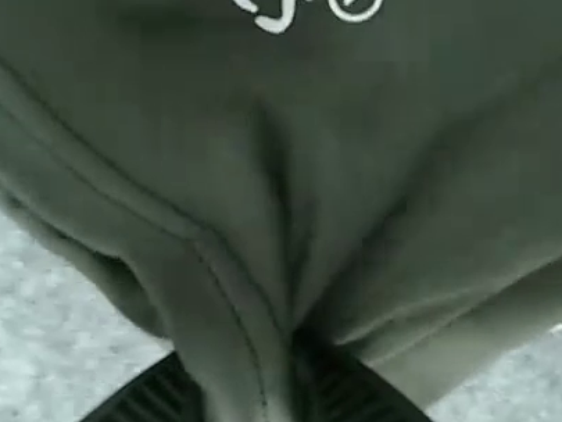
### Is the separation between the spot at pixel (78, 154) and the camera under 0.17 m?
yep

### How far off is the spot at pixel (443, 258) from whoever took this picture?
Around 0.137 m.

### What depth does the camera see the spot at pixel (146, 250) at?
Roughly 0.126 m from the viewpoint.

### Is the spot at pixel (39, 15) less than 0.2 m away from where the picture was taken?
yep

### How far from the camera would you say the spot at pixel (79, 95) is?
Looks like 0.124 m.

### From this vantage point, how far off is the spot at pixel (461, 22)?
The camera is 0.135 m from the spot at pixel (461, 22).

### The spot at pixel (555, 4) — depth?
0.136 m or so.

### I want to know how far the spot at pixel (39, 15) is from the spot at pixel (443, 258).
Estimated: 0.096 m.

